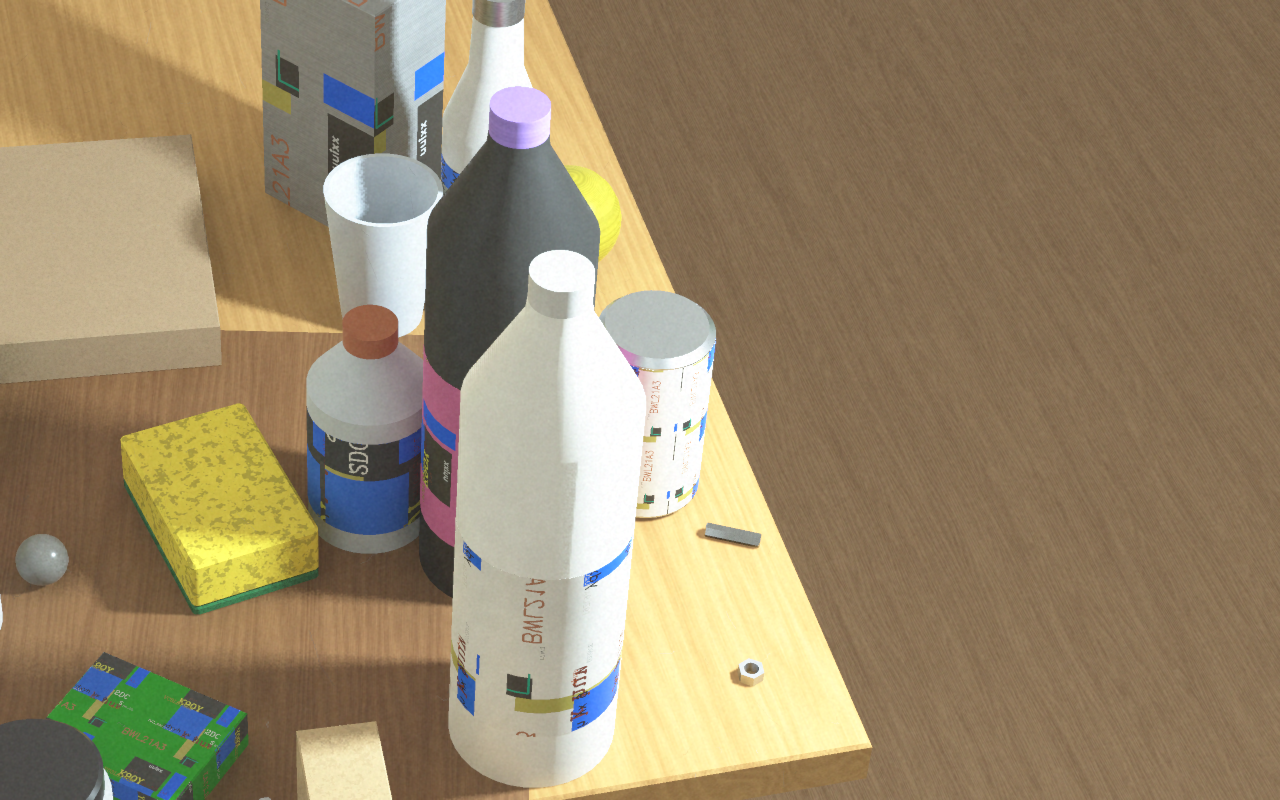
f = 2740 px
What's the depth of the can at (671, 387) in this frame? (Unit: m) No need to be exact. -> about 1.5 metres
i need the depth for the nut at (753, 668)
(Unit: m) No need to be exact. -> about 1.5 metres
Is it pixel (968, 759) or the cup at (381, 232) that's farther from the camera? -> pixel (968, 759)
Roughly how much farther back than pixel (2, 745) is the bottle at (365, 436)? (Unit: m) No need to be exact. -> about 0.2 metres
What's the camera's distance to pixel (1174, 416)? (Unit: m) No need to be exact. -> about 2.9 metres
What's the depth of pixel (921, 114) in this frame? (Unit: m) No need to be exact. -> about 3.2 metres
